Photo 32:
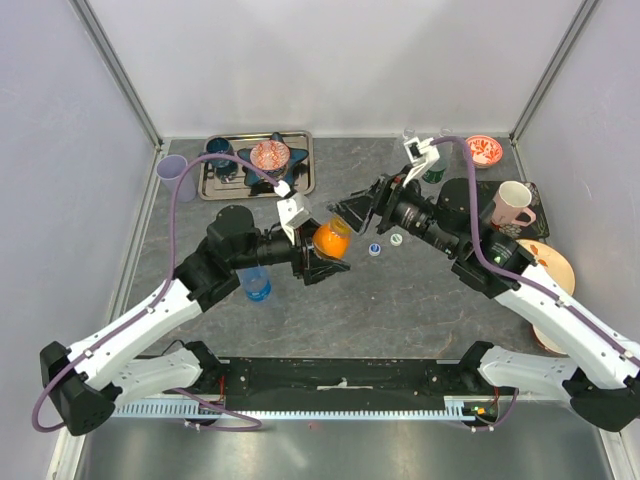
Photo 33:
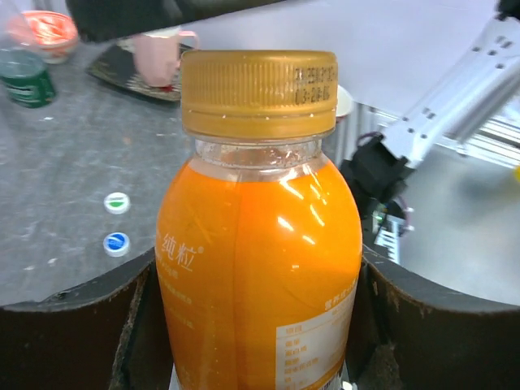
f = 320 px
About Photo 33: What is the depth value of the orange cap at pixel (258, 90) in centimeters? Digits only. 6.5
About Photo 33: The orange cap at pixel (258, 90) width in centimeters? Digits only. 1.8
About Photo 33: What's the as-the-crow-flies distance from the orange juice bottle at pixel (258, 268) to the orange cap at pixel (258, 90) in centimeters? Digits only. 3.8
